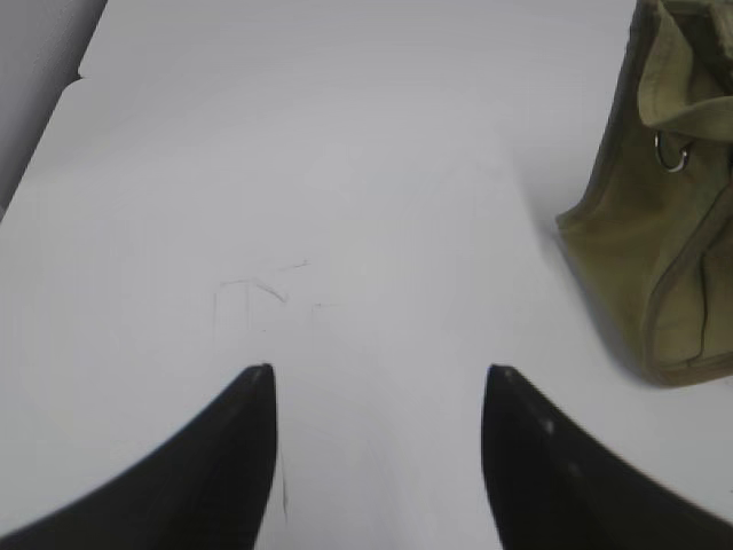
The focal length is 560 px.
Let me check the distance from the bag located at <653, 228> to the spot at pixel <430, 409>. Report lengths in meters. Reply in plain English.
The vector from the bag located at <653, 228> to the spot at pixel <430, 409> has a length of 0.154 meters.

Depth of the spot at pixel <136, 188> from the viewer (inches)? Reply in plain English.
The spot at pixel <136, 188> sits 16.7 inches from the camera.

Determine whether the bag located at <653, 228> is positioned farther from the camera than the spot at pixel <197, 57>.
no

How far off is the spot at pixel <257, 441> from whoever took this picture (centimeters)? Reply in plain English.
In this image, the depth of the spot at pixel <257, 441> is roughly 10.3 centimeters.

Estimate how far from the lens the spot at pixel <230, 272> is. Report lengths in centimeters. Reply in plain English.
The distance between the lens and the spot at pixel <230, 272> is 37.0 centimeters.

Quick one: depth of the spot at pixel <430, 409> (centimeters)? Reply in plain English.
The spot at pixel <430, 409> has a depth from the camera of 30.5 centimeters.

